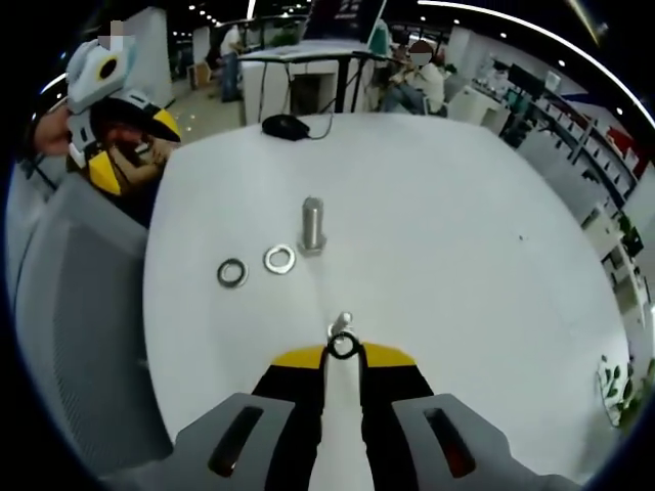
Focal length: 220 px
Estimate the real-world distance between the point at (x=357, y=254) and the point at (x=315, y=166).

Taking depth into account, the point at (x=357, y=254) and the point at (x=315, y=166) are 7 inches apart.

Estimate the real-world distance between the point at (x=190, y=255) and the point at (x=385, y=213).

Taking depth into account, the point at (x=190, y=255) and the point at (x=385, y=213) are 10 inches apart.

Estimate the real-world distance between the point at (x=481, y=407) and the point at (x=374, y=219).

Taking depth into account, the point at (x=481, y=407) and the point at (x=374, y=219) are 11 inches apart.

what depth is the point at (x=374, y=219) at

The point at (x=374, y=219) has a depth from the camera of 11 inches.

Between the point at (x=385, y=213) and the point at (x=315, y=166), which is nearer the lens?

When the point at (x=315, y=166) and the point at (x=385, y=213) are compared by distance to the camera, the closer is the point at (x=385, y=213).

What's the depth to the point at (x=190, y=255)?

The camera is separated from the point at (x=190, y=255) by 9 inches.

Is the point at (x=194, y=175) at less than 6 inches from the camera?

No

